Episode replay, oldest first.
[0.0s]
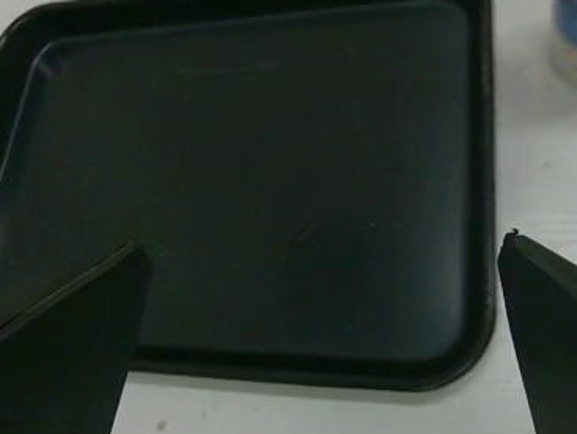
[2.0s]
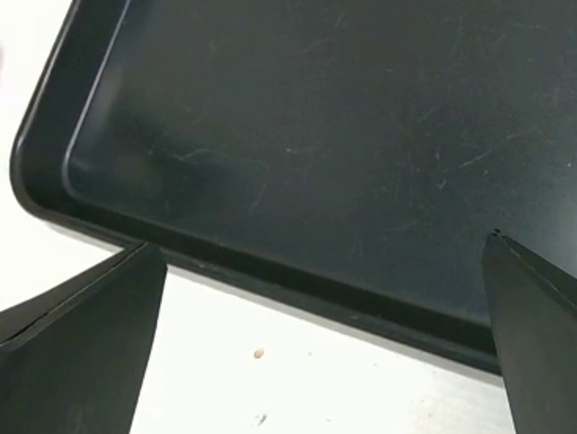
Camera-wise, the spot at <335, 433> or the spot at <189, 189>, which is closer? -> The spot at <335, 433>.
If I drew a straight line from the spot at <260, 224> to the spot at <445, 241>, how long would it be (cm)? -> 8.7 centimetres.
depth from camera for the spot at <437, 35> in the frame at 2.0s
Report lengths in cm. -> 27.1 centimetres.
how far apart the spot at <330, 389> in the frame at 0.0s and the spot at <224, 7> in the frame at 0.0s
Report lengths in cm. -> 24.7 centimetres.
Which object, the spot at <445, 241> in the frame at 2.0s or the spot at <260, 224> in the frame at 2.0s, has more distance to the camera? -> The spot at <260, 224> in the frame at 2.0s.
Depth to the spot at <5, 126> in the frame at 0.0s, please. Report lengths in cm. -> 44.0 centimetres.
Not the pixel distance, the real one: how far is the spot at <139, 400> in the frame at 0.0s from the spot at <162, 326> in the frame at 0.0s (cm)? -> 4.0 centimetres.
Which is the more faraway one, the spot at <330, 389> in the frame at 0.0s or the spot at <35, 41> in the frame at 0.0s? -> The spot at <35, 41> in the frame at 0.0s.
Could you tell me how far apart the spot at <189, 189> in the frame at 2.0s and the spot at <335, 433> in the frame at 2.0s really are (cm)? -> 13.5 centimetres.
